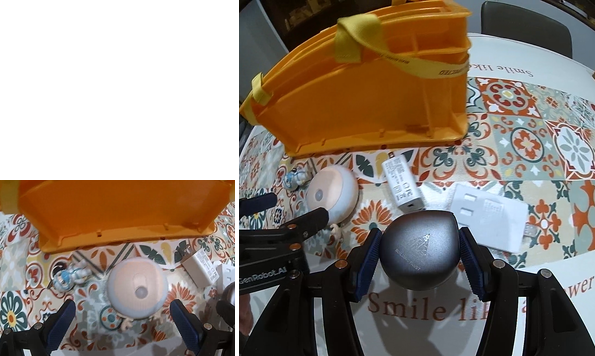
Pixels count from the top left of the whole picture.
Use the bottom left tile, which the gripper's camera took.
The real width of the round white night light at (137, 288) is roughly 6.8 centimetres.
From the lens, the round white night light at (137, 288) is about 12.4 centimetres away.
